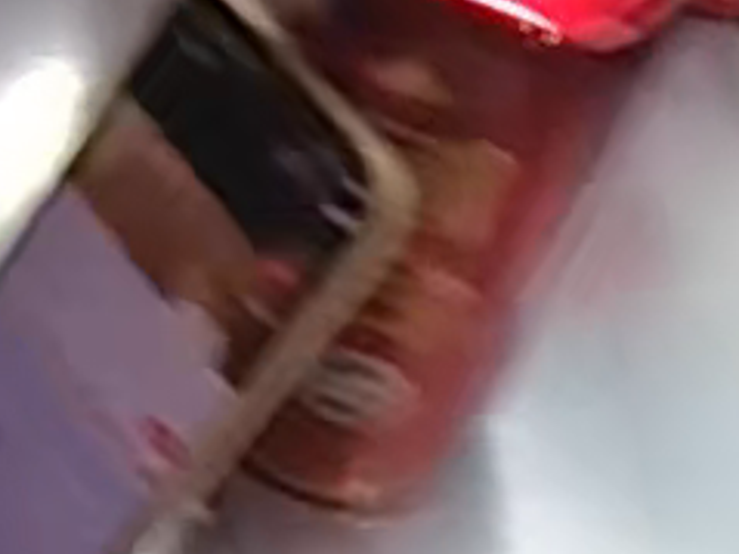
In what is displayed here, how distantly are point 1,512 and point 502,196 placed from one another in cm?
13.4

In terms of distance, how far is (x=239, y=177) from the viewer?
1.384 feet

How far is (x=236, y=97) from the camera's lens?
420mm

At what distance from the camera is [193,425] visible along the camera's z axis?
0.43m

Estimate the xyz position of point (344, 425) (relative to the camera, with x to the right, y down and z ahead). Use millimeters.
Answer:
(-6, 36, 493)

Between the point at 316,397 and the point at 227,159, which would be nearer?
the point at 227,159

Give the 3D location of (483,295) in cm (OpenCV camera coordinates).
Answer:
(2.5, 0.4, 45.1)

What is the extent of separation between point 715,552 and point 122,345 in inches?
7.20

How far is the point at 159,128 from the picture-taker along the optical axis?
432 mm

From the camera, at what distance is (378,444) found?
500 mm

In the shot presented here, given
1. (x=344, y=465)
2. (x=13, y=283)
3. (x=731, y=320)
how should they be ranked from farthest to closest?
(x=731, y=320)
(x=344, y=465)
(x=13, y=283)

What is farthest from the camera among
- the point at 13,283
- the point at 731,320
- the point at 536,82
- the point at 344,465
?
the point at 731,320

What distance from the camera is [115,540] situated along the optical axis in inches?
17.37

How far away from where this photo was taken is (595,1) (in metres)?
0.41

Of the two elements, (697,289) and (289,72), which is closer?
(289,72)

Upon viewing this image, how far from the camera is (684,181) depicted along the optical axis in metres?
0.63

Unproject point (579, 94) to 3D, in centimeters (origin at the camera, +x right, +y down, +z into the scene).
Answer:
(4.1, -3.6, 41.5)

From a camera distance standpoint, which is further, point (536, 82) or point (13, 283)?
point (13, 283)

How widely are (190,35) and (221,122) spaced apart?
20 millimetres

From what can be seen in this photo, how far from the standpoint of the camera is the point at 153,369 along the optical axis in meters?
0.43

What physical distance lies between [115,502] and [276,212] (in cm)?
7.6

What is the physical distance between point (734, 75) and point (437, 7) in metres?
0.27

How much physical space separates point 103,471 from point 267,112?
8.8 cm
